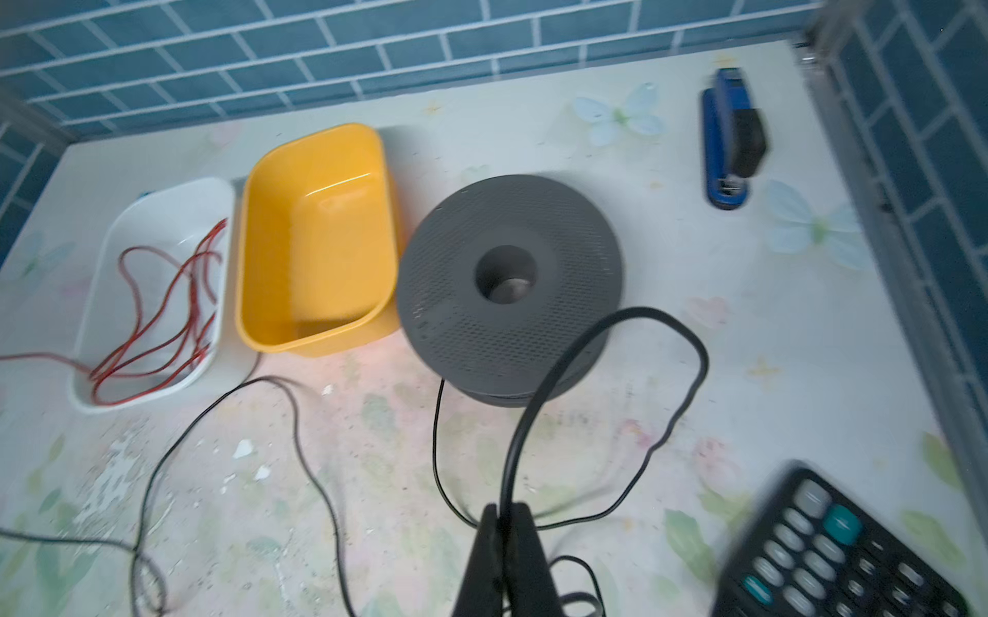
How far does the blue stapler at (736, 144) extend at its longest?
=> approximately 14.8 cm
Kindly provide the distance between the grey spool at (512, 271) and the blue stapler at (736, 144).
=> approximately 23.9 cm
Checking: how far is the yellow tub at (320, 245) from my camera right now?
=> approximately 42.9 cm
What's the distance from my viewpoint to the blue stapler at (736, 144)?
=> approximately 33.1 cm
